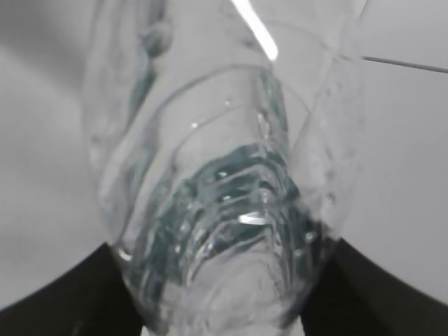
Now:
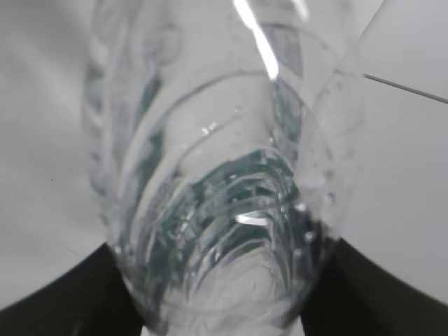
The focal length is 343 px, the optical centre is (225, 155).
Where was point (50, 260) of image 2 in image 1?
hidden
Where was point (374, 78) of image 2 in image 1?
[376, 60]
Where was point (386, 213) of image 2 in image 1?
[407, 196]
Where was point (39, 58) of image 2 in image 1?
[32, 94]
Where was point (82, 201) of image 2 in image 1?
[96, 225]
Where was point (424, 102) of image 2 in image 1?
[431, 78]
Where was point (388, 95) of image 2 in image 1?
[392, 76]
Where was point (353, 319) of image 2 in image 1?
on the gripper
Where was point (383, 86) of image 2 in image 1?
[387, 67]
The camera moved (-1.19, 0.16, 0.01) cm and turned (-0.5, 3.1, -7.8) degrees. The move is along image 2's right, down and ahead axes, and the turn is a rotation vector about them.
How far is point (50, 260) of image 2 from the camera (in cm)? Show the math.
In image 1: hidden, so can't triangulate
Depth by eye ≈ 24.9 cm
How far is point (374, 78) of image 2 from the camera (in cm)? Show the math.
In image 1: (376, 60)
Lens distortion: small
Corrected for the turn = (376, 60) rotated by (0.5, -3.1, 7.8) degrees = (366, 79)
Shift in x = 366 - 374 = -8 px, too small to triangulate
Depth by eye ≈ 49.3 cm
